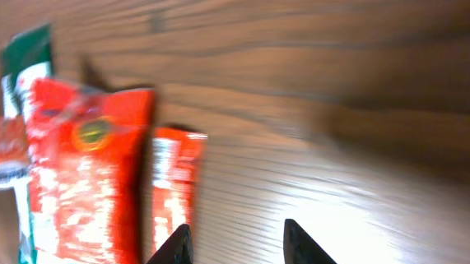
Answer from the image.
Would shifting the gripper to the left, as the camera sees it, shrink its sideways misalignment with the packet at [88, 123]? -> yes
If you slide a sheet of paper up over the printed photo from its bottom edge, which of the packet at [88, 123] or the green pack gets hidden first? -> the packet
If the green pack were knocked straight sideways toward the farther of the photo's left and right edges, which edge would it head for, right or left? -> right
If you covered the half of the photo that does show the green pack, which half would stay visible, left or right? -> right
With two side-by-side cameras at this spot, which would have the smaller pixel offset between views: the green pack or the packet at [88, 123]? -> the green pack
